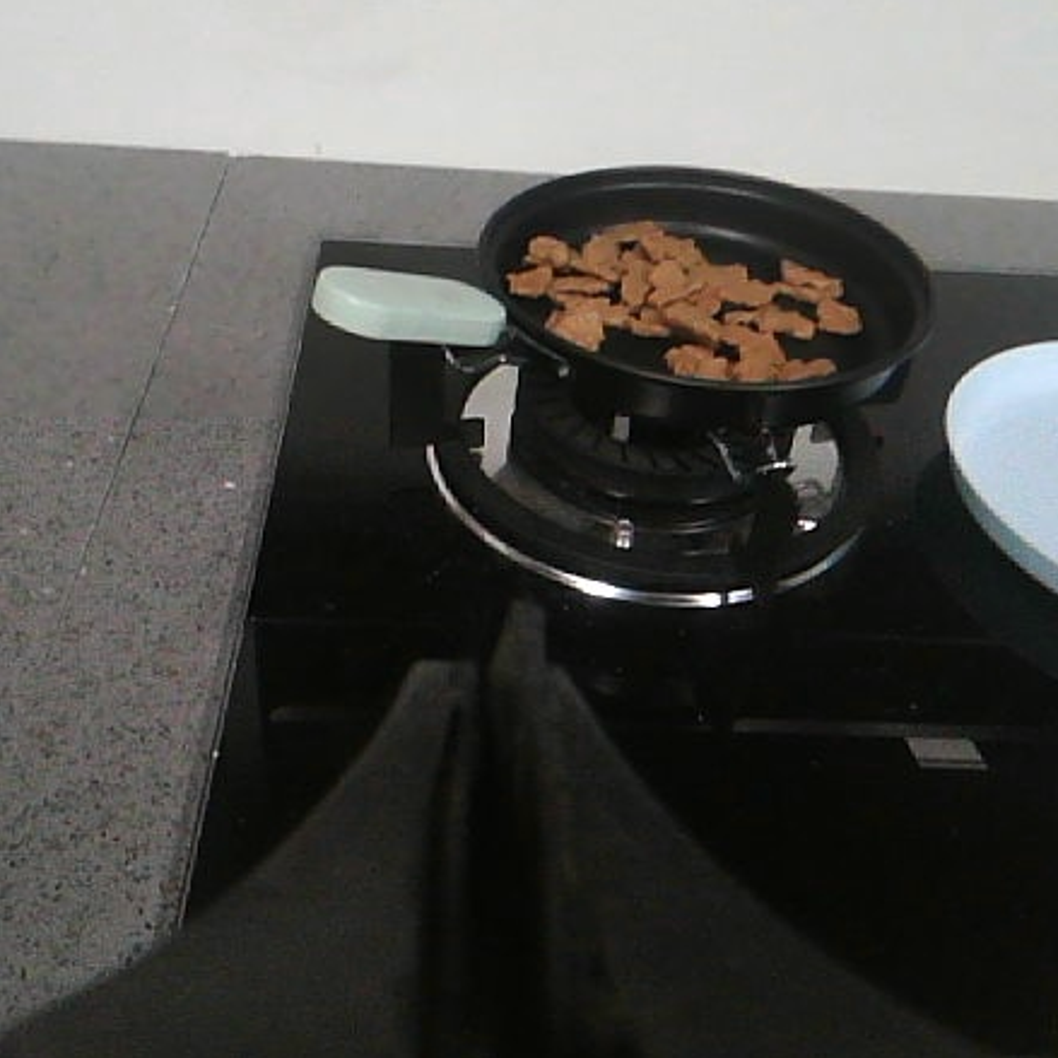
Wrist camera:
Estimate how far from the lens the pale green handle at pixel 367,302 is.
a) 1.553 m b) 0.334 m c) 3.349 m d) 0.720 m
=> b
